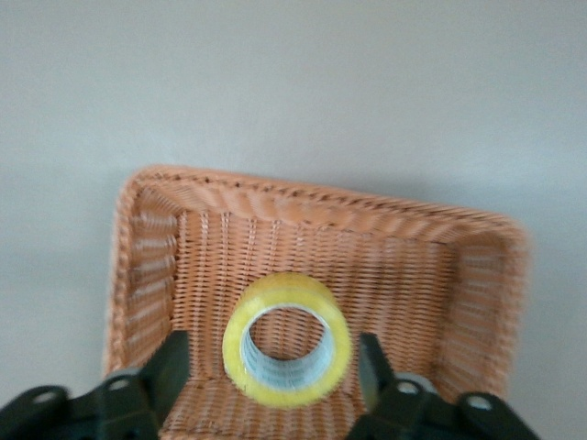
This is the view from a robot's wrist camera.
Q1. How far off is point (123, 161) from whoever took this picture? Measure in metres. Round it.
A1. Roughly 0.34 metres from the viewpoint.

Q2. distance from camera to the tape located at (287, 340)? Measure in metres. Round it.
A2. 0.37 metres or so.

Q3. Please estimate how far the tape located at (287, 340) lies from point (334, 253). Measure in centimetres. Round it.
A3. Approximately 10 centimetres.

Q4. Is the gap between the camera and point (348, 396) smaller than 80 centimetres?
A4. yes

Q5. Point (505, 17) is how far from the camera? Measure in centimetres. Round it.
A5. 33 centimetres, roughly.

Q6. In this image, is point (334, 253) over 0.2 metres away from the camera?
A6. yes

